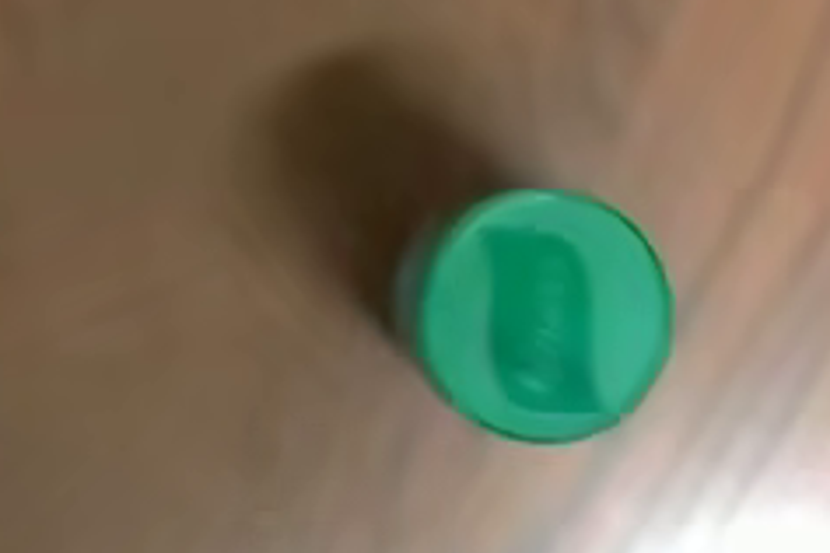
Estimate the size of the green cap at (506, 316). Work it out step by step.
True span ~ 6.7 cm
Edges: (407, 316), (670, 316)
Span in the image = 670 - 407 = 263 px
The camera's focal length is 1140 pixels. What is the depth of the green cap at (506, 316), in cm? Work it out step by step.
Distance from the camera = focal length * true span / span in the image = 1140 * 6.7 / 263 = 29.0 cm
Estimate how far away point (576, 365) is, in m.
0.29
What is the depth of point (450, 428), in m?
0.38
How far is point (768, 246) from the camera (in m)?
0.38
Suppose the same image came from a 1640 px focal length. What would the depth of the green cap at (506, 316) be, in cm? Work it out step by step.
Distance from the camera = focal length * true span / span in the image = 1640 * 6.7 / 263 = 41.8 cm
